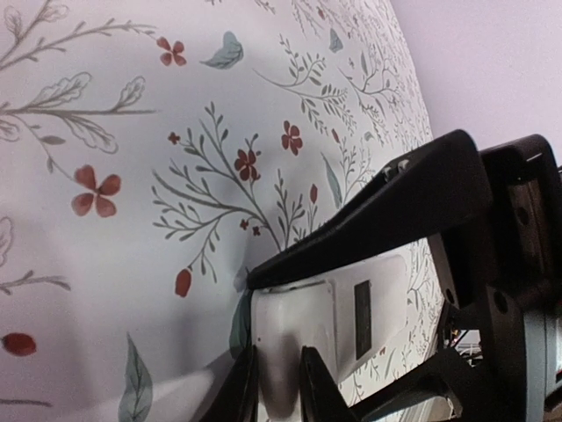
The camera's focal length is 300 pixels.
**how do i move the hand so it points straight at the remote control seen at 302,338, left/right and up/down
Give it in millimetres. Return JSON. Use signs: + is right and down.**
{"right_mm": 8, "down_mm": -5}

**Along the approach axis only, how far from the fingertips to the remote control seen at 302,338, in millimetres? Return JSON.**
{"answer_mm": 7}

